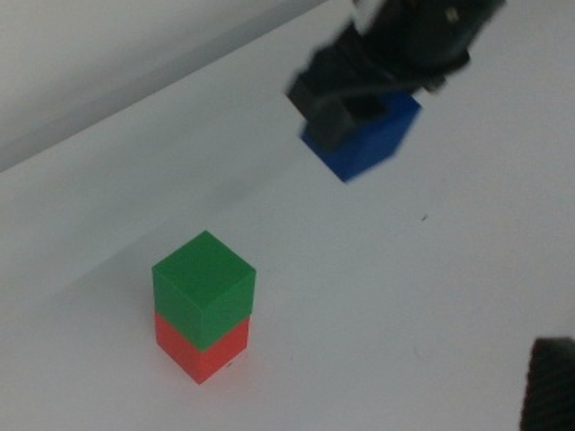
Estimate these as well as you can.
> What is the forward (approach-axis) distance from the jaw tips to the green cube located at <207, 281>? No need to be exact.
Looks like 31 cm.
